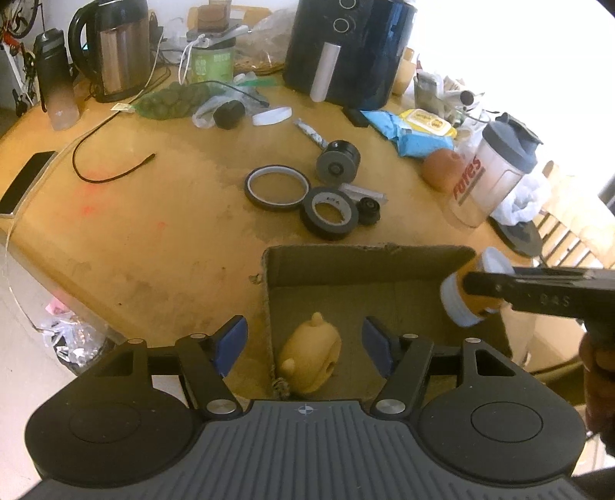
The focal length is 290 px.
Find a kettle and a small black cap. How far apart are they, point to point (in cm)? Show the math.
Kettle: at (115, 50), depth ≈ 39.2 cm
Small black cap: at (369, 210), depth ≈ 36.6 cm
Offset in the image plane ≈ 62.5 cm
Depth offset = 39.2 - 36.6 = 2.6 cm
Straight-line distance = √(offset in the image plane² + depth offset²) = √(62.5² + 2.6²) = 62.6 cm
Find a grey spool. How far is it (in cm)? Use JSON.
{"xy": [338, 162], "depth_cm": 37.5}
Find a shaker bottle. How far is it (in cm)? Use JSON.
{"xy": [496, 169], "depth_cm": 31.1}
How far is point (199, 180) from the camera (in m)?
0.371
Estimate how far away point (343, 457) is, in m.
0.045
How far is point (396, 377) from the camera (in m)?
0.073
